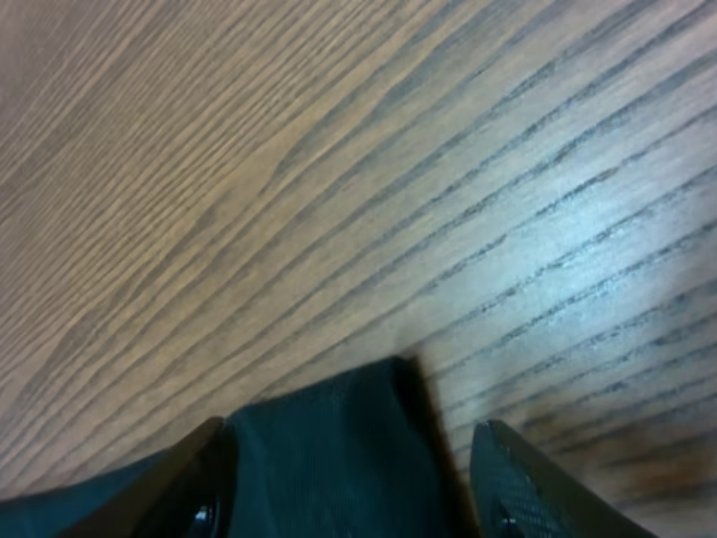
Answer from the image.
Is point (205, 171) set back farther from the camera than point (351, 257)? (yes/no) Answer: Yes.
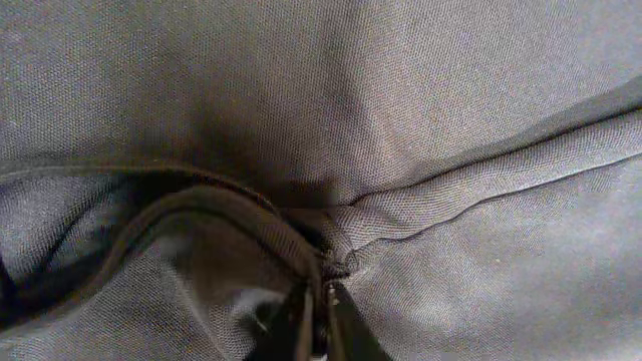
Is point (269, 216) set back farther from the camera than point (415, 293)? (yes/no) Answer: No.
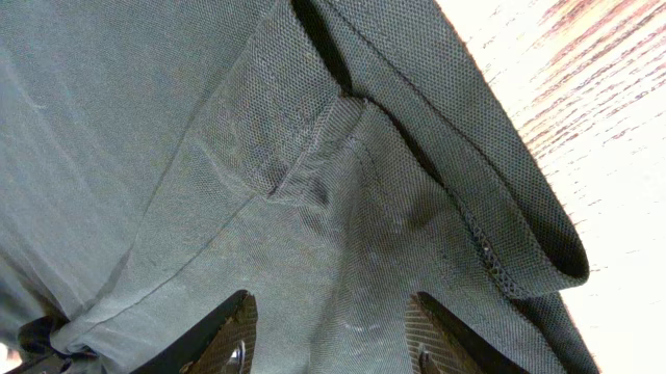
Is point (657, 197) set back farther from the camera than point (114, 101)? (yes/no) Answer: No.
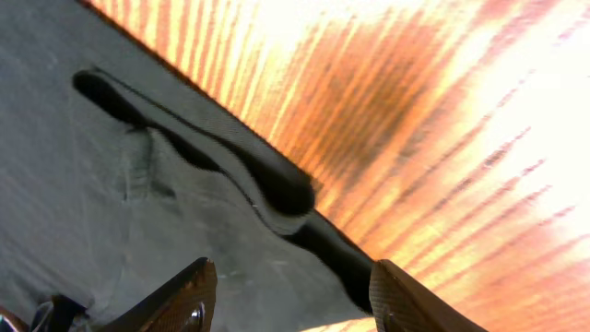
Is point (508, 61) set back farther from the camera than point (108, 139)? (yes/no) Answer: No.
